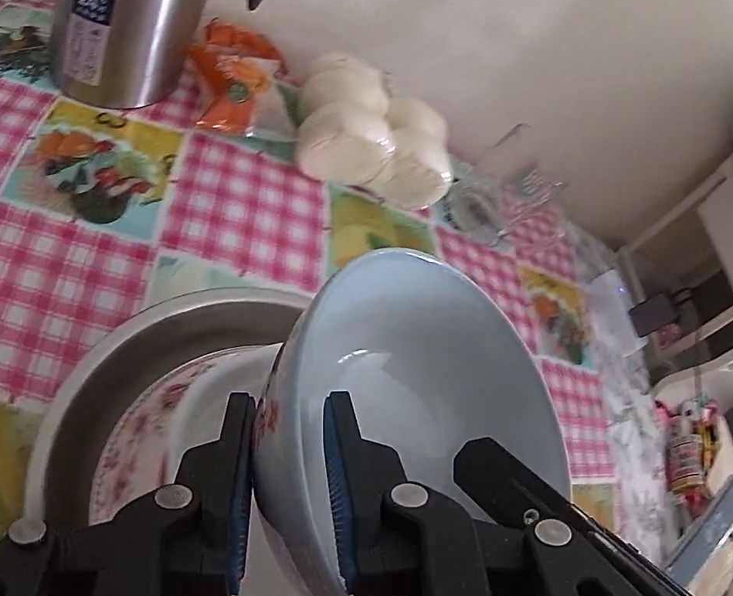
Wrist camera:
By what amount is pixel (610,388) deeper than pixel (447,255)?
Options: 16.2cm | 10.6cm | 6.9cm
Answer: 6.9cm
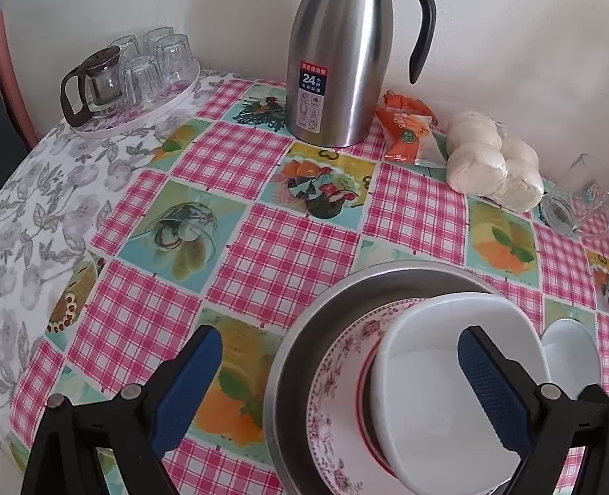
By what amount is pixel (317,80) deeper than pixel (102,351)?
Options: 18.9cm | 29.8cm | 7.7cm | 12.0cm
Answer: 7.7cm
